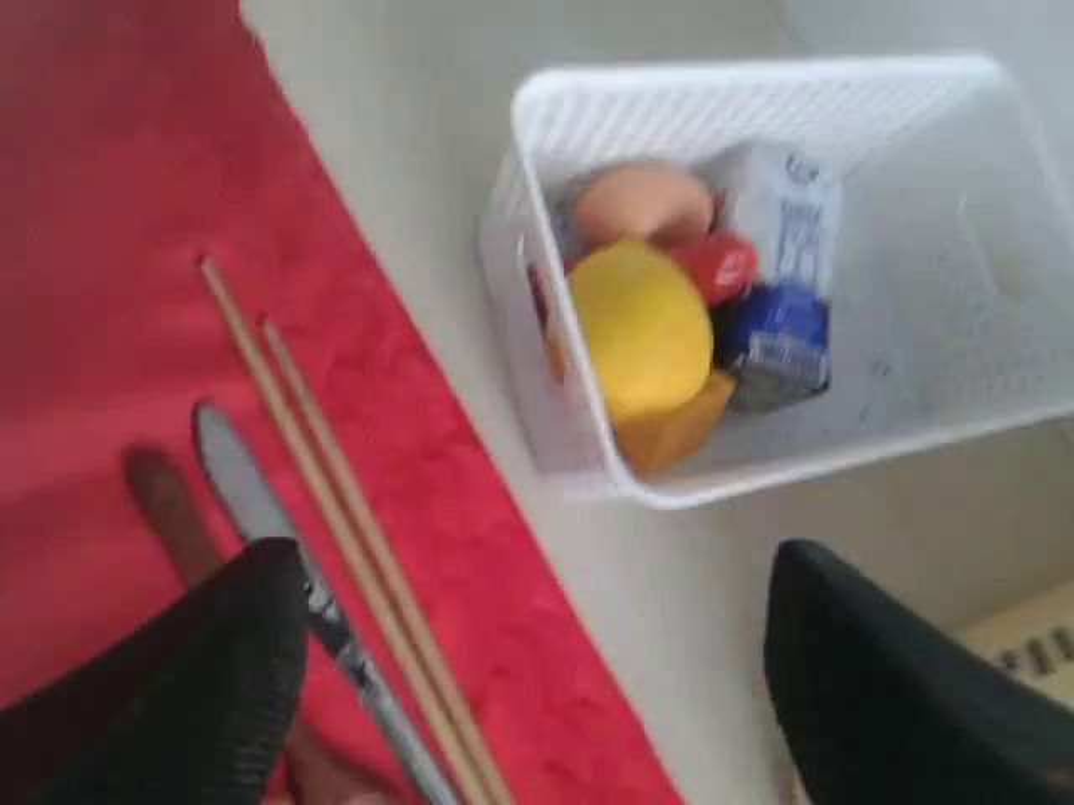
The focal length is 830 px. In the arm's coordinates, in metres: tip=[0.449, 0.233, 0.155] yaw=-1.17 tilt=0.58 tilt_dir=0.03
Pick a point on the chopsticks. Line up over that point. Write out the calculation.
Chopsticks: pixel (328, 487)
Spot straight below the gripper: (407, 553)
Error right in the picture ~ -0.027 m
Error up in the picture ~ 0.022 m
Picture right, in the arm's axes = (cos(yaw), sin(yaw)) = (cos(-1.17), sin(-1.17)) = (0.390, -0.921)
Picture up, in the arm's axes = (-sin(yaw), cos(yaw)) = (0.921, 0.390)
Move = error right * picture right + error up * picture up = -0.027 * (0.390, -0.921) + 0.022 * (0.921, 0.390) = (0.010, 0.033) m
Goal = tip + move = (0.449, 0.233) + (0.010, 0.033) = (0.459, 0.266) m
Length of the move = sqrt(0.010**2 + 0.033**2) = 0.034 m
Lined up before the move (within 0.02 m)? 0.034 >= 0.02, so no
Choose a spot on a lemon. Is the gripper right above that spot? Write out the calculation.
Lemon: pixel (638, 327)
Spot straight below the gripper: (407, 553)
Error right in the picture ~ 0.062 m
Error up in the picture ~ 0.072 m
Picture right, in the arm's axes = (cos(yaw), sin(yaw)) = (cos(-1.17), sin(-1.17)) = (0.390, -0.921)
Picture up, in the arm's axes = (-sin(yaw), cos(yaw)) = (0.921, 0.390)
Move = error right * picture right + error up * picture up = 0.062 * (0.390, -0.921) + 0.072 * (0.921, 0.390) = (0.090, -0.029) m
Goal = tip + move = (0.449, 0.233) + (0.090, -0.029) = (0.539, 0.204) m
Length of the move = sqrt(0.090**2 + (-0.029)**2) = 0.095 m
Lined up (within 0.02 m)? 0.095 >= 0.02, so no
